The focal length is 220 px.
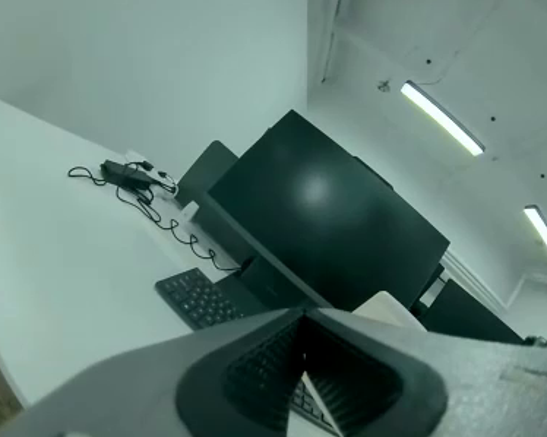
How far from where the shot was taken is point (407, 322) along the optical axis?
6.11 inches

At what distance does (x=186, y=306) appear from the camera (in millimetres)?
321

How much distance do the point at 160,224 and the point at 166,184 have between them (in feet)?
0.61

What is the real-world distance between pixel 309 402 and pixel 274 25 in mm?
2091

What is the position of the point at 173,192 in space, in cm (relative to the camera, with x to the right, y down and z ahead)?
(-30.5, -7.6, 64.6)

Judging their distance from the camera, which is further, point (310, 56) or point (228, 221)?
point (310, 56)

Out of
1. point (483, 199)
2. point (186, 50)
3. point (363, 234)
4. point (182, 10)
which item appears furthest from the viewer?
point (483, 199)

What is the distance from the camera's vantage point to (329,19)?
192.1cm

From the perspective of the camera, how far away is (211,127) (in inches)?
68.35

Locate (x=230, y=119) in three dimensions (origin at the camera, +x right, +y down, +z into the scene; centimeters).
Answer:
(-39.8, -87.9, 184.3)

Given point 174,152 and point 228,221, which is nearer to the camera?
point 228,221

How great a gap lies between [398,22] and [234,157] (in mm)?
2587

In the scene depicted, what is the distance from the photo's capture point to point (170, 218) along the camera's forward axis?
572mm

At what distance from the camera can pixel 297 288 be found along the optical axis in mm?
531

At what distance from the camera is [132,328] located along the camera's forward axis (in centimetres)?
23.2

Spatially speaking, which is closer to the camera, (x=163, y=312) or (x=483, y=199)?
(x=163, y=312)

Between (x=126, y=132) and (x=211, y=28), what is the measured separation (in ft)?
2.61

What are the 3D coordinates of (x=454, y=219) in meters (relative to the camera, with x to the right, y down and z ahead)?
(2.642, 0.070, 2.634)

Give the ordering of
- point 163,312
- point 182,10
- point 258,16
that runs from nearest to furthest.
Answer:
point 163,312
point 182,10
point 258,16

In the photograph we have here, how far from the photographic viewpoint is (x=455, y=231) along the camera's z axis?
2619 millimetres

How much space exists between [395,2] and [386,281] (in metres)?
2.75

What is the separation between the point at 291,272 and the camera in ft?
1.50

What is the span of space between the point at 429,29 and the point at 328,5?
1120mm
